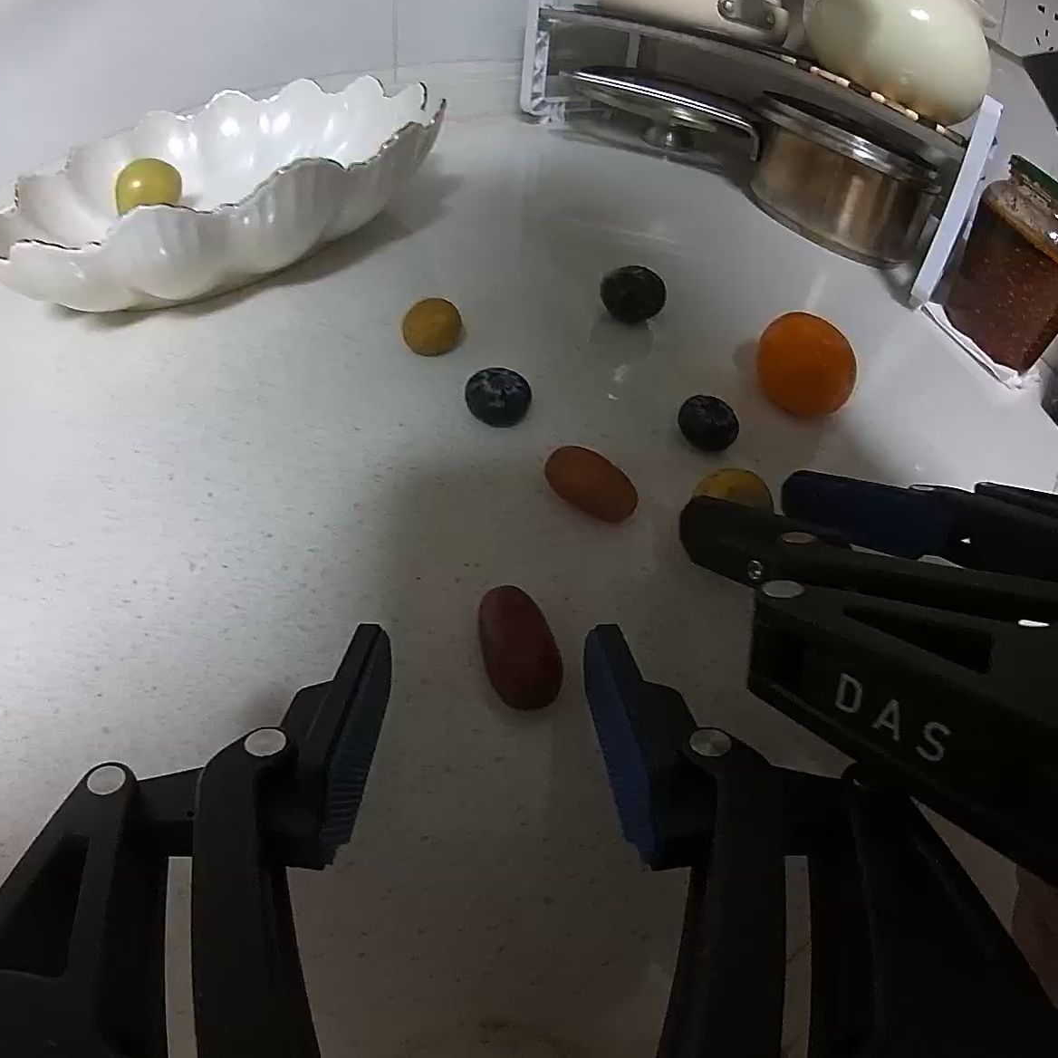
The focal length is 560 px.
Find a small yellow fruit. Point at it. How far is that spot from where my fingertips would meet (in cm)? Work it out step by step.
Where the fingertips would meet: pixel (485, 640), depth ≈ 13.1 cm
Small yellow fruit: pixel (431, 325), depth ≈ 20.2 cm
Forward = object depth − fingertip depth = 20.2 − 13.1 = 7.1 cm
Right of the fingertips ≈ -2.0 cm
Down from the fingertips ≈ -9.9 cm
Total distance = √(forward² + right² + down²) = √(7.1² + (-2.0)² + (-9.9)²) = 12.3 cm
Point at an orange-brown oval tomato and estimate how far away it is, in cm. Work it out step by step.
Pixel: (591, 485)
Edge pixels: (548, 458), (635, 510)
Span in pixels = √((635 − 548)² + (510 − 458)²) = 101 px
Actual span ≈ 3.0 cm
Distance from the camera = focal length × actual span ÷ span in pixels = 560 × 3.0 ÷ 101 = 16.6 cm
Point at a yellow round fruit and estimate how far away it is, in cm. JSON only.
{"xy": [733, 485], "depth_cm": 15.2}
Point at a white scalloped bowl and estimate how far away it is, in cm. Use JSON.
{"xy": [276, 215], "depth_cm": 19.2}
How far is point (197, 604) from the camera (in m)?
0.14
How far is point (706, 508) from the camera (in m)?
0.14
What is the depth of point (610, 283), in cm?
22.4
